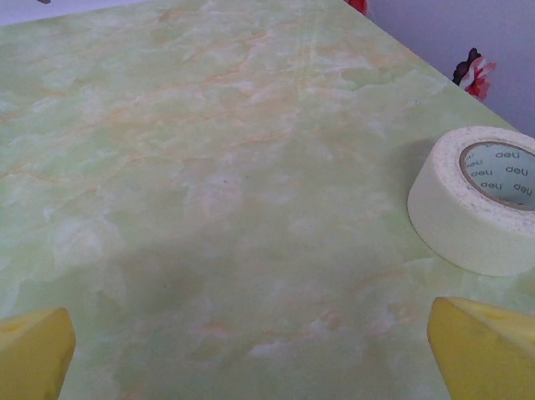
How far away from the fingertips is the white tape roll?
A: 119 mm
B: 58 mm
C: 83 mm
A: 119 mm
